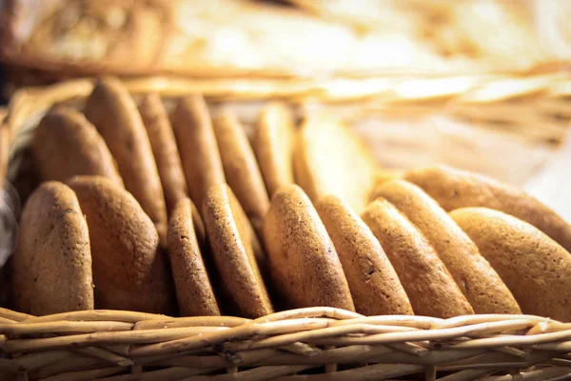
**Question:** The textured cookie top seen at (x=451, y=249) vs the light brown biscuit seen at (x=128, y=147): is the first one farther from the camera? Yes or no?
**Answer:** No

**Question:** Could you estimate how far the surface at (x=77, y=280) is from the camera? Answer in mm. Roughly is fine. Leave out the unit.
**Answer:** 354

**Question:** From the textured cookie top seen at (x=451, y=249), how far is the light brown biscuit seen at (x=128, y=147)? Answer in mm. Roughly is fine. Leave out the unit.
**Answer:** 173

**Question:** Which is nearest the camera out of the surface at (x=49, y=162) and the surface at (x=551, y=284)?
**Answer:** surface at (x=551, y=284)

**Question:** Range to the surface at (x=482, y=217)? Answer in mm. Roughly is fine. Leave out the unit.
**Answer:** 388

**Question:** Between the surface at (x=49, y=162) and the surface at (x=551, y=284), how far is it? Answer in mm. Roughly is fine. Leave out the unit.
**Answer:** 262

